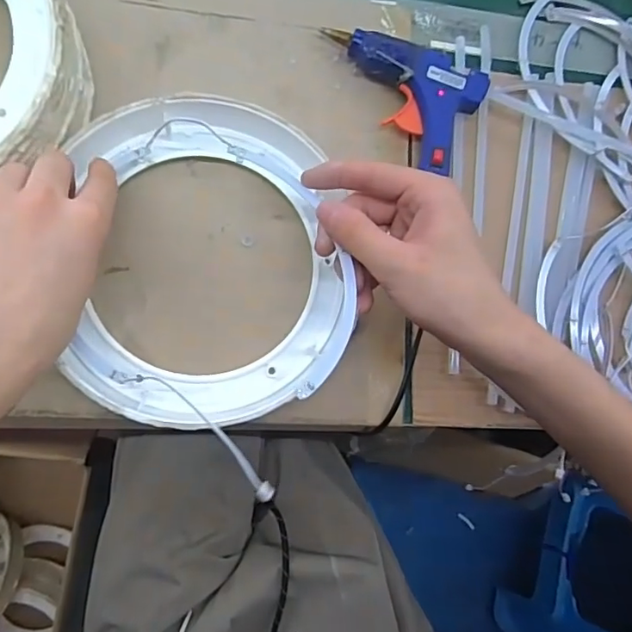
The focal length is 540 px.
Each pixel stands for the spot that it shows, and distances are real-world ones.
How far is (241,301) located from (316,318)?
5.5cm

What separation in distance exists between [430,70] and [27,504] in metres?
1.051

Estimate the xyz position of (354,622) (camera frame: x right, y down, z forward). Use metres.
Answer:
(0.031, 0.250, 0.440)

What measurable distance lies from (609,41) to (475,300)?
335 millimetres

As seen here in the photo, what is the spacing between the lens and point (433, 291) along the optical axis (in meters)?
0.289

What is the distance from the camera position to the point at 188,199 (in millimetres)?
386

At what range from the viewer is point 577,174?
0.435m

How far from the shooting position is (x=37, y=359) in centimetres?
27.5

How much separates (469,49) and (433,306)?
263 mm

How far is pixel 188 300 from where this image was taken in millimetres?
378

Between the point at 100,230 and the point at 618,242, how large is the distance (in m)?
0.370

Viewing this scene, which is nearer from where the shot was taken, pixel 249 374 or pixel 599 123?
pixel 249 374

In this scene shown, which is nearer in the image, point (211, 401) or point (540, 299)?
point (211, 401)

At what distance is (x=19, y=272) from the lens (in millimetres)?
265

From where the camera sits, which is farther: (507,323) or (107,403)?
(107,403)

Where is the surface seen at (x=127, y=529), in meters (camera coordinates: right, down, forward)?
(-0.153, 0.173, 0.435)

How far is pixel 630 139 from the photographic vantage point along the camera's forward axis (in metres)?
0.441

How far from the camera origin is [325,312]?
376 mm

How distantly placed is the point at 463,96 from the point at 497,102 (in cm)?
4.3

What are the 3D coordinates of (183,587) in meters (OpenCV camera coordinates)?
(-0.104, 0.213, 0.423)

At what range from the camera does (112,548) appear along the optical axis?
44.4 centimetres

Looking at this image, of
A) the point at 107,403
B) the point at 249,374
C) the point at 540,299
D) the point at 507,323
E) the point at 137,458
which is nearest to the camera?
the point at 507,323

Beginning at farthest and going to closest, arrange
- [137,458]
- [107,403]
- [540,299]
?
[137,458]
[540,299]
[107,403]
